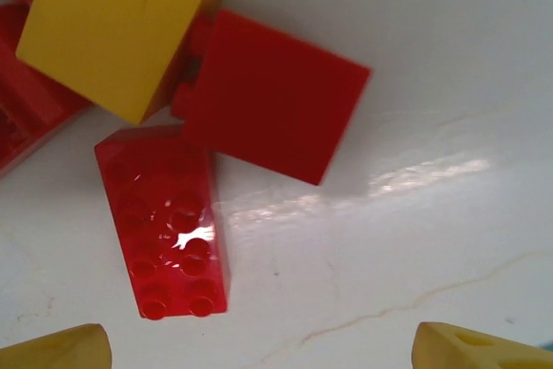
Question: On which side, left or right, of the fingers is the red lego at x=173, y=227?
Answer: Looks like left.

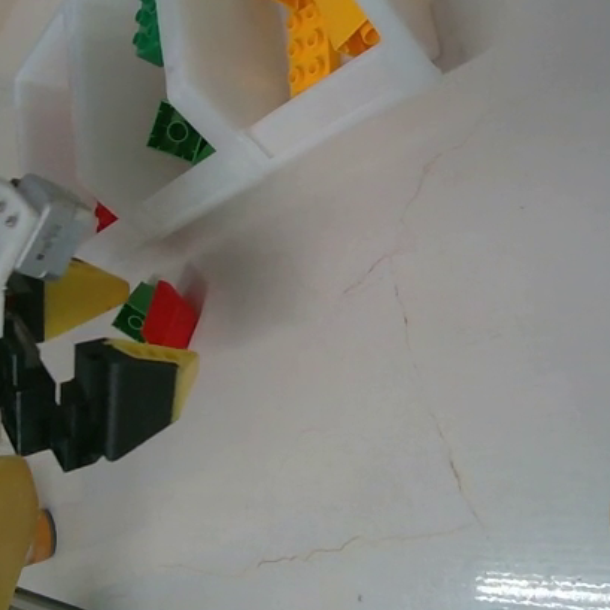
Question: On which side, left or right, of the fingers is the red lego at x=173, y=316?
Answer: Looks like left.

